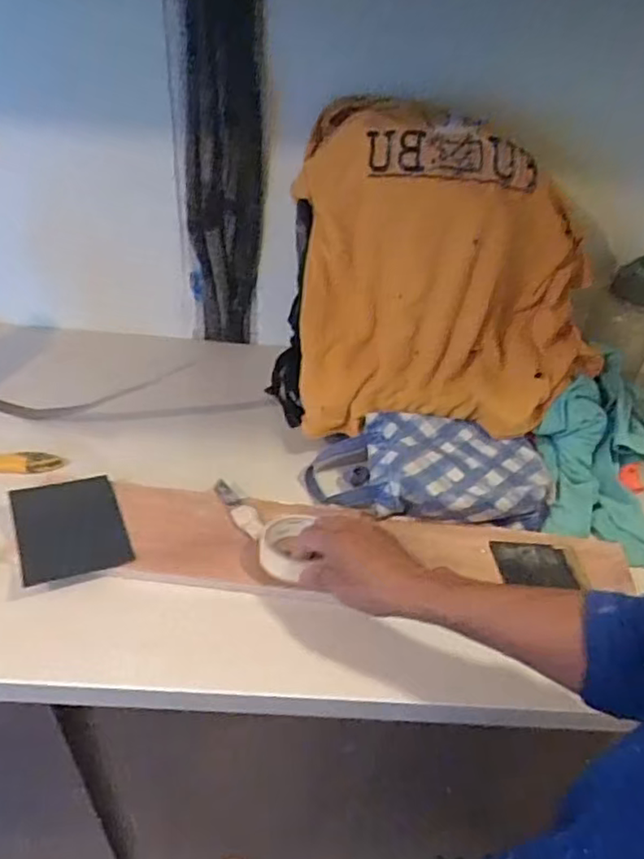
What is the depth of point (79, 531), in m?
0.70
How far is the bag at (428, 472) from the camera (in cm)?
80.0
